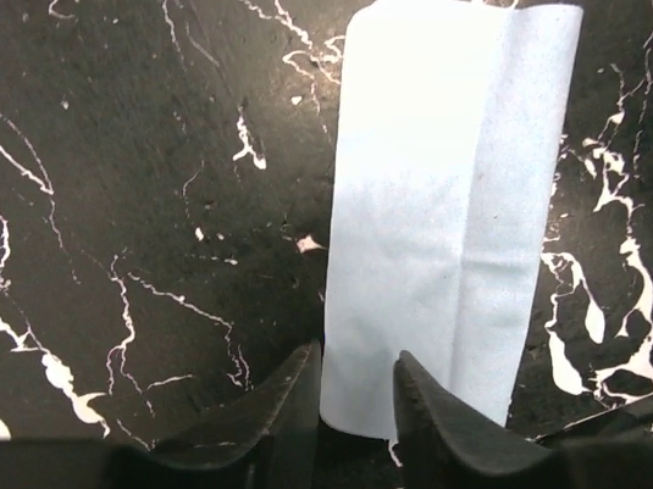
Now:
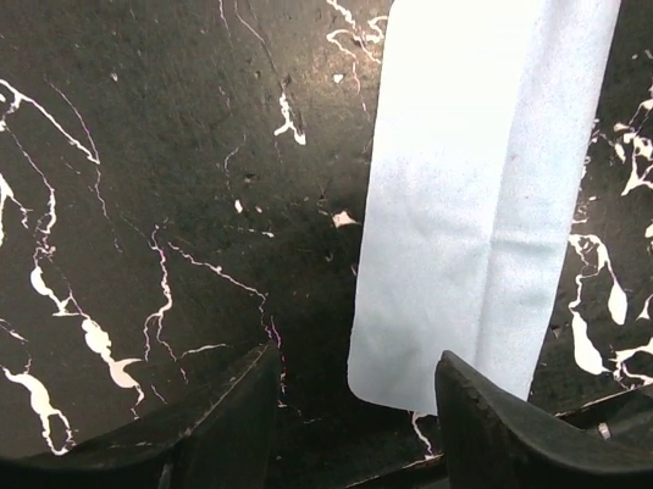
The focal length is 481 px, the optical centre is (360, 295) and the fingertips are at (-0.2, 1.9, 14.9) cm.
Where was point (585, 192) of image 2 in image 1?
[556, 209]
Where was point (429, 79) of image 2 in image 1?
[390, 99]
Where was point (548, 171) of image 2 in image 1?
[516, 190]
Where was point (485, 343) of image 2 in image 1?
[459, 366]
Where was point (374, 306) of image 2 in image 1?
[344, 332]
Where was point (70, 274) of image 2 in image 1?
[27, 309]
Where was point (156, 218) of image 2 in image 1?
[115, 248]
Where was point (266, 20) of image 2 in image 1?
[220, 43]
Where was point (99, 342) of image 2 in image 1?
[60, 376]
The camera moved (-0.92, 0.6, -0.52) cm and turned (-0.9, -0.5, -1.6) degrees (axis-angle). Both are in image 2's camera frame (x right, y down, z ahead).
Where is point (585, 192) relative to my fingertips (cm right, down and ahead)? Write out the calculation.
In image 1: (556, 209)
Lens distortion: small
Without the rotation = (556, 209) rotated by (0.9, 0.5, 1.6) degrees = (564, 206)
Parallax in x = 564 − 585 = -21 px
Pixels from centre = 564 − 360 = 204 px
Depth = (focal length × move right − pixels from centre × move ahead) ÷ parallax = (481 × (-0.92) − 204 × (-0.52)) ÷ (-21) = (-442.52 − (-106.08)) ÷ (-21) = -336.44 ÷ (-21) = 16.0 cm
Right of the camera = (x − centre x) × depth ÷ focal length = (585 − 360) × 16.0 ÷ 481 = 7.5 cm
Down from the camera = (y − centre y) × depth ÷ focal length = (192 − 295) × 16.0 ÷ 481 = -3.4 cm
Offset = (right, down, depth) − fingertips = (7.5, -3.4, 16.0) − (-0.2, 1.9, 14.9) = (7.7, -5.3, 1.1) cm
Between the fingers? no
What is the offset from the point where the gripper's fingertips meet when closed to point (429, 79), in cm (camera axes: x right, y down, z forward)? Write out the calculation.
In image 1: (390, 99)
Lens distortion: small
Without the rotation = (390, 99) rotated by (0.9, 0.5, 1.6) degrees = (400, 91)
Parallax in x = 400 − 429 = -29 px
Pixels from centre = 400 − 360 = 40 px
Depth = (focal length × move right − pixels from centre × move ahead) ÷ parallax = (481 × (-0.92) − 40 × (-0.52)) ÷ (-29) = (-442.52 − (-20.8)) ÷ (-29) = -421.72 ÷ (-29) = 14.5 cm
Right of the camera = (x − centre x) × depth ÷ focal length = (429 − 360) × 14.5 ÷ 481 = 2.1 cm
Down from the camera = (y − centre y) × depth ÷ focal length = (79 − 295) × 14.5 ÷ 481 = -6.5 cm
Offset = (right, down, depth) − fingertips = (2.1, -6.5, 14.5) − (-0.2, 1.9, 14.9) = (2.3, -8.4, -0.4) cm
Between the fingers? no
